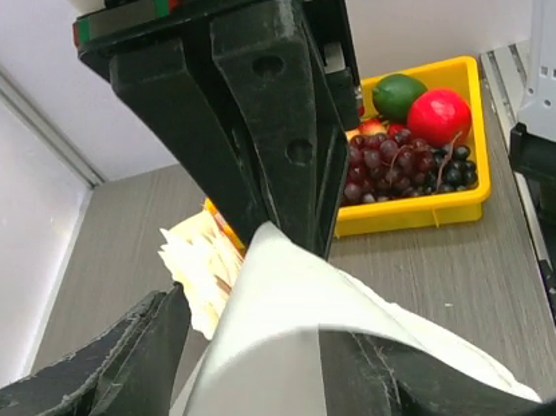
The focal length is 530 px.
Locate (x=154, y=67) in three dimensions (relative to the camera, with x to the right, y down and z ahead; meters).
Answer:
(-0.032, -0.036, 0.137)

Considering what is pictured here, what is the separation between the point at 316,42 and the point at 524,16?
697 millimetres

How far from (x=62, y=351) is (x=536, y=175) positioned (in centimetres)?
66.9

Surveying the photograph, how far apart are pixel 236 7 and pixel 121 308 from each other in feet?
2.31

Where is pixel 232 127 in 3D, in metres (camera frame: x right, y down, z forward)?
(-0.014, -0.024, 0.158)

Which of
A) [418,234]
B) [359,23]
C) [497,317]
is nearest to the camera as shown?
[497,317]

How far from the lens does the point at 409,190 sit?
2.070ft

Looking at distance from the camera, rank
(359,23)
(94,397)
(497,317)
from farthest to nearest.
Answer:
1. (359,23)
2. (497,317)
3. (94,397)

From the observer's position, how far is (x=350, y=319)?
0.369 ft

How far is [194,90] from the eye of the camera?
0.464 feet

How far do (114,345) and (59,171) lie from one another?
950 millimetres

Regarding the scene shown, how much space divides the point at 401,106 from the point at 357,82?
1.763ft

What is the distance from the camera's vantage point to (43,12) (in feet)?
2.55

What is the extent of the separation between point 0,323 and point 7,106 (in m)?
0.36

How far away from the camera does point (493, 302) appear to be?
55.6cm

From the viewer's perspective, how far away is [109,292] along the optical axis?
2.628ft

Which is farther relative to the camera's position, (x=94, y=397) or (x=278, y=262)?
(x=278, y=262)

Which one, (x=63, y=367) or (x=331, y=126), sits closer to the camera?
(x=63, y=367)

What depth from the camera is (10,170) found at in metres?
0.86

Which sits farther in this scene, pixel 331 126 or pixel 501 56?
pixel 501 56

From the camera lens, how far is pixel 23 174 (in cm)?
88.6

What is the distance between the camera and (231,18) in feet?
0.44

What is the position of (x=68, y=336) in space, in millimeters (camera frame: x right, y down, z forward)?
(-318, 195, 778)
